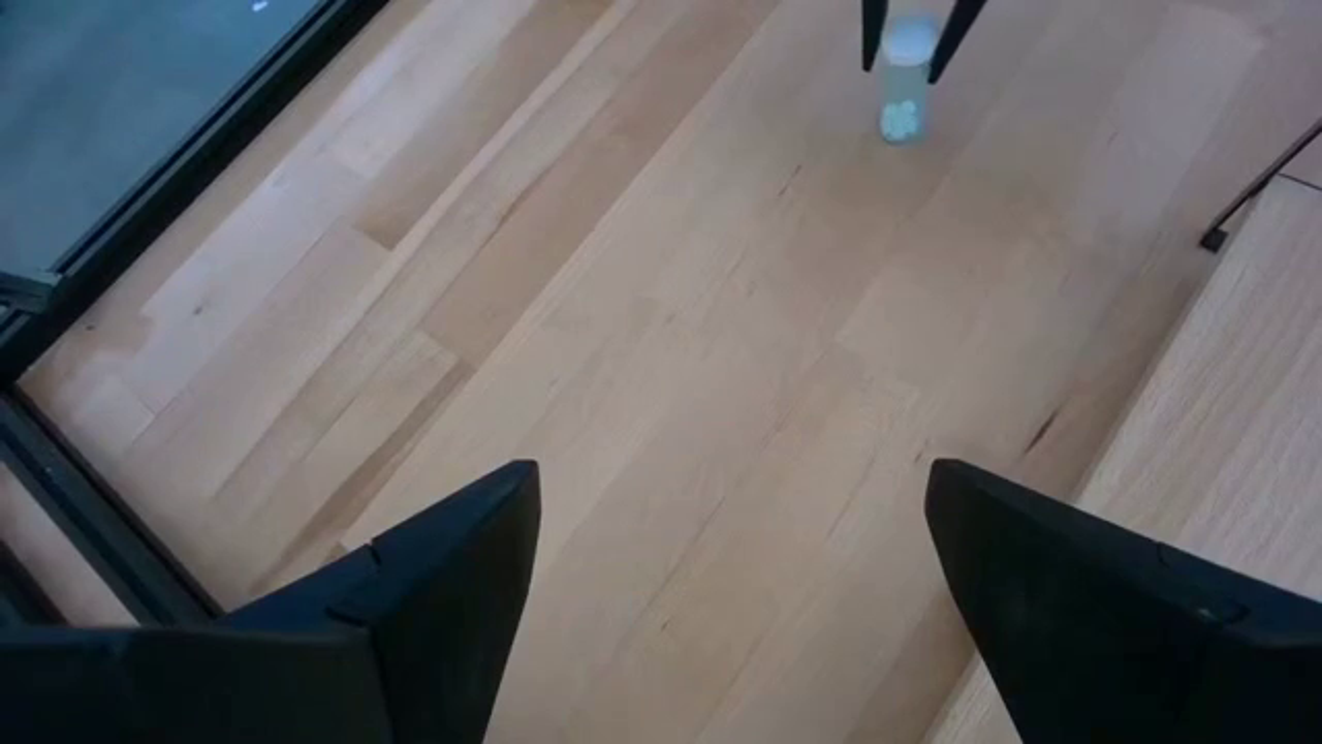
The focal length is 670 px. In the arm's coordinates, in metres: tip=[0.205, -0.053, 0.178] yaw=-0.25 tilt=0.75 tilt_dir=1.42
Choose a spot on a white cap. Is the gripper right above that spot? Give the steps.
White cap: at (911, 34)
Spot straight below the gripper: (735, 596)
Error right in the image ≈ 0.090 m
Error up in the image ≈ 0.238 m
Image right, in the arm's axes = (cos(yaw), sin(yaw)) = (cos(-0.25), sin(-0.25)) = (0.969, -0.247)
Image up, in the arm's axes = (-sin(yaw), cos(yaw)) = (0.247, 0.969)
Move = error right * image right + error up * image up = 0.090 * (0.969, -0.247) + 0.238 * (0.247, 0.969) = (0.146, 0.208) m
Goal = tip + move = (0.205, -0.053) + (0.146, 0.208) = (0.351, 0.155) m
Length of the move = sqrt(0.146^2 + 0.208^2) = 0.254 m
Lined up (within 0.02 m)? 0.254 >= 0.02, so no
